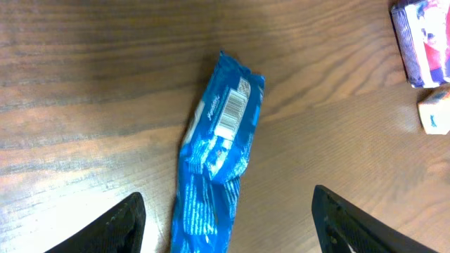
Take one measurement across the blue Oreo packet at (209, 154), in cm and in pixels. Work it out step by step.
Physical span ≈ 5.4 cm
Edges: (180, 148), (247, 164)
Span in pixels = sqrt((247 - 180)^2 + (164 - 148)^2) = 69 px
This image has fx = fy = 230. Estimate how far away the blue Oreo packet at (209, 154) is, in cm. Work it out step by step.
Depth = focal length * physical span / span in pixels = 230 * 5.4 / 69 = 18.0 cm
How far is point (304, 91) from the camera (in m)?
0.25
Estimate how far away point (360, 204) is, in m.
0.31
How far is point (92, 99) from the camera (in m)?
0.16
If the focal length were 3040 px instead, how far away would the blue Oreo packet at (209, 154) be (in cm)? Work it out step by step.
Depth = focal length * physical span / span in pixels = 3040 * 5.4 / 69 = 237.9 cm
